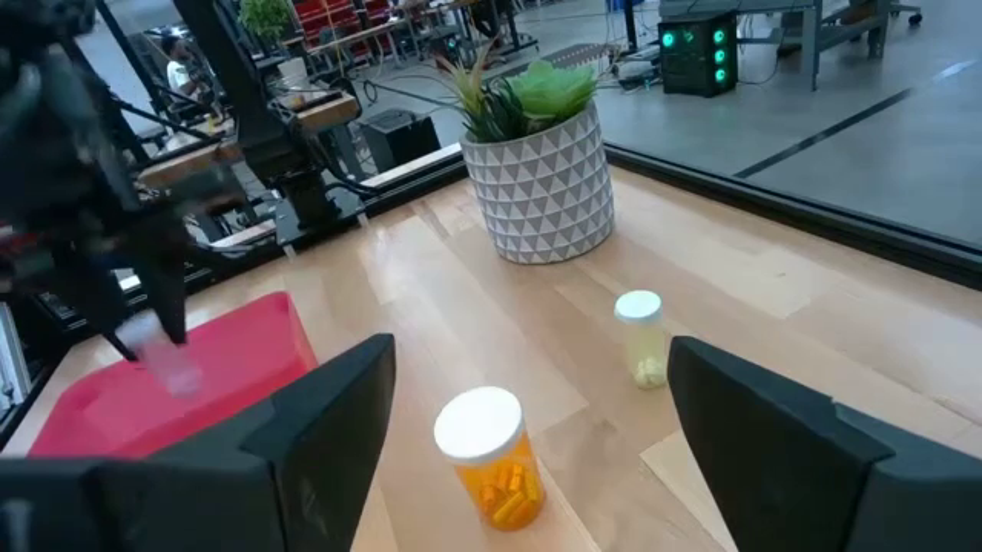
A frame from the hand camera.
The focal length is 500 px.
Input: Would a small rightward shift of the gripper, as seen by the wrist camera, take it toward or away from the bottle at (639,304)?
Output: Toward
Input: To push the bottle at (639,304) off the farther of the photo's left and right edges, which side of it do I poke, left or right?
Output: Right
